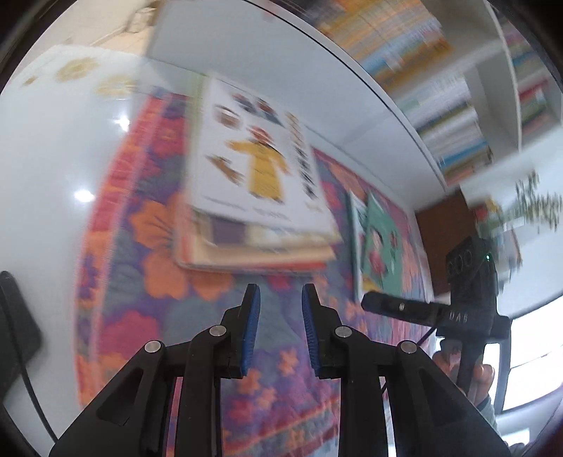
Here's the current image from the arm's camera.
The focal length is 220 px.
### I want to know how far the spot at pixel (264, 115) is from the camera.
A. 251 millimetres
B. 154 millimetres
A.

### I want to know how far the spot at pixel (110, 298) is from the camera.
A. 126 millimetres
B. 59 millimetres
A.

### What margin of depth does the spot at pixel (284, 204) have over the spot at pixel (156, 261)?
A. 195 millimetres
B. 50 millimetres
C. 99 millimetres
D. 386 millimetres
B.

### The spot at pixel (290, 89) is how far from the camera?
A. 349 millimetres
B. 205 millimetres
A.

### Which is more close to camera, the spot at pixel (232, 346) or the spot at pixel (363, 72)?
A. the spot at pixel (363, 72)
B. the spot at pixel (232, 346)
B.

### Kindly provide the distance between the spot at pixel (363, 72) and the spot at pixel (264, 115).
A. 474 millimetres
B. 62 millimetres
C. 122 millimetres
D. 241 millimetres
D.

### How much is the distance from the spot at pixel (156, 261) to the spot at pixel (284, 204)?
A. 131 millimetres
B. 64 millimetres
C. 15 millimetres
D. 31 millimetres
A.

